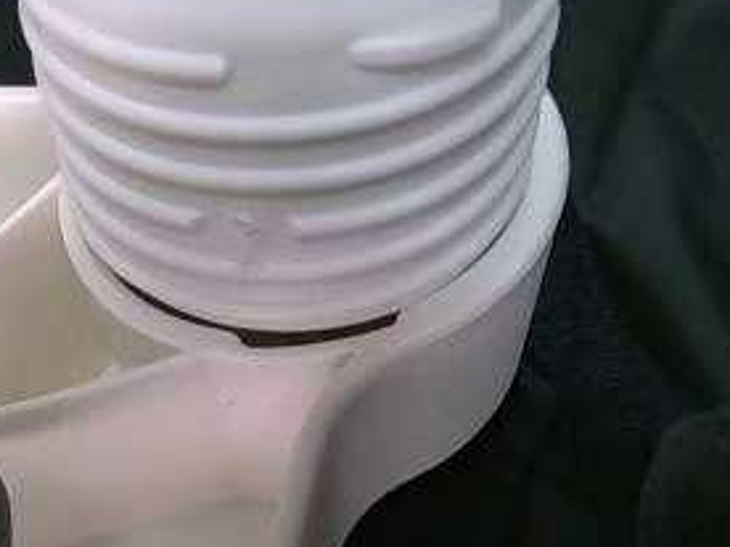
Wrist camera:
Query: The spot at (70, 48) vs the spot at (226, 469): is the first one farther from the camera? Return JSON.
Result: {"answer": false}
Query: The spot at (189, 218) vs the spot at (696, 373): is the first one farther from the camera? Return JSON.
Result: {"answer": false}
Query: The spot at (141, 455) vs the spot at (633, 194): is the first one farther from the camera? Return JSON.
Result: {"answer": false}
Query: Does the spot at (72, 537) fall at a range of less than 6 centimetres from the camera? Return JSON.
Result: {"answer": false}
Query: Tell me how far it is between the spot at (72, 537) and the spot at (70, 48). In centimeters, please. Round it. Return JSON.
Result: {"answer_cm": 7}
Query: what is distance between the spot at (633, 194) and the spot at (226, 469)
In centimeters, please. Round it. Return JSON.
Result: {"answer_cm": 7}
